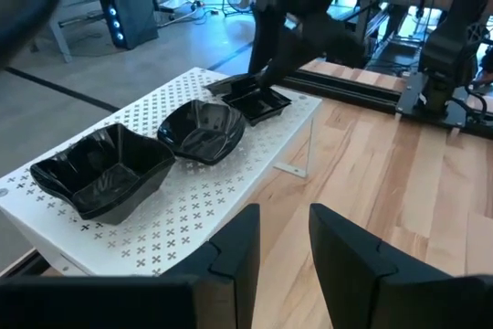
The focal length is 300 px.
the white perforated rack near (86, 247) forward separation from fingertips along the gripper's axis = 9.5 cm
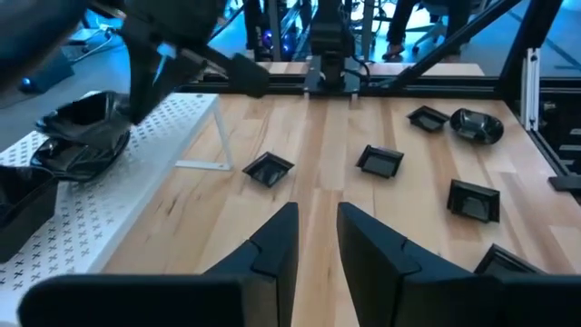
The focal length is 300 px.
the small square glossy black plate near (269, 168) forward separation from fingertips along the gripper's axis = 35.8 cm
